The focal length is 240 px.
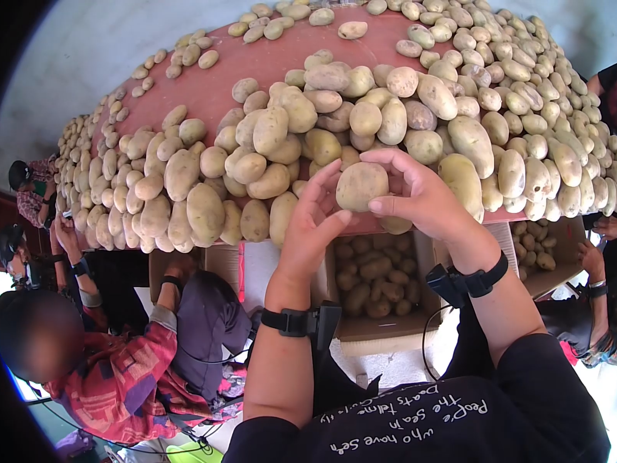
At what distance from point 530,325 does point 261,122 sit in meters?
0.469

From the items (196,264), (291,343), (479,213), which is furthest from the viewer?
(196,264)

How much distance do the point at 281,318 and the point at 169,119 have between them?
0.547 metres

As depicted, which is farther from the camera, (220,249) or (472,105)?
(220,249)

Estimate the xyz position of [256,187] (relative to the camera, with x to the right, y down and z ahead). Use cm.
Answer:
(-8.7, -7.1, 37.8)

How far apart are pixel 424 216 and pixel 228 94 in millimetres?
540

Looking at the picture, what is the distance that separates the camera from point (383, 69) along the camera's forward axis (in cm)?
31.3

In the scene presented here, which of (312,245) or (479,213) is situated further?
(479,213)

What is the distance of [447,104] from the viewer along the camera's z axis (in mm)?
277

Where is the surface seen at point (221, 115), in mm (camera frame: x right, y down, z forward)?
(-221, -275, 498)

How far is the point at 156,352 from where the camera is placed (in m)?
0.400

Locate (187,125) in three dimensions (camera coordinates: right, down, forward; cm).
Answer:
(-27.6, -22.7, 43.7)

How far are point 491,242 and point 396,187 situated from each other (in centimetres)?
14.1

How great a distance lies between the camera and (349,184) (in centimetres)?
26.2

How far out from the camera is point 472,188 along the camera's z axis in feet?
0.864

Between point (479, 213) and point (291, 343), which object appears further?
point (479, 213)

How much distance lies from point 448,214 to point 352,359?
0.712 meters

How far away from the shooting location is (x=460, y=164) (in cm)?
27.5

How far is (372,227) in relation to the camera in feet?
1.280

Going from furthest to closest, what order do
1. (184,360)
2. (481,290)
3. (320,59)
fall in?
(184,360), (320,59), (481,290)

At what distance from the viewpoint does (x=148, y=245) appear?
45.5cm

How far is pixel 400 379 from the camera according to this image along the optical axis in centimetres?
70.3

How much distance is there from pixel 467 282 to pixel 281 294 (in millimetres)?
234
